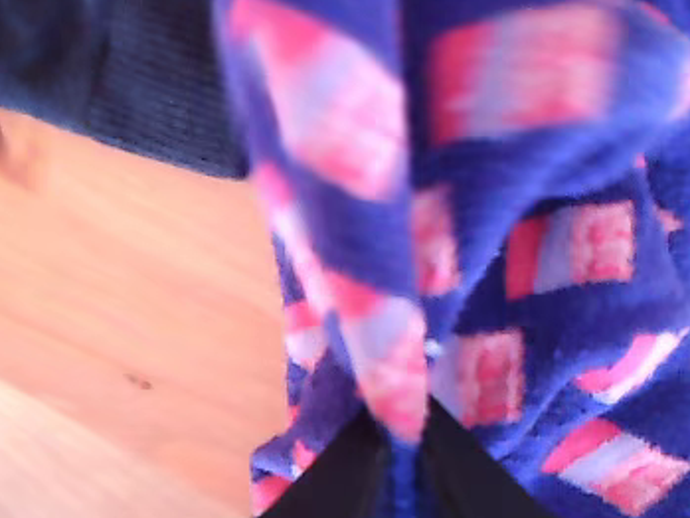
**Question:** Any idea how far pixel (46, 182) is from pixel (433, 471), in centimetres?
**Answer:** 13.4

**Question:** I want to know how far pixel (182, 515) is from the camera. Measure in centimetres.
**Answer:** 21.2

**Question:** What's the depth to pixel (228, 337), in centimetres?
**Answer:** 19.9

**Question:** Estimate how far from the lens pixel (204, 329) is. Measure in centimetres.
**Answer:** 20.1

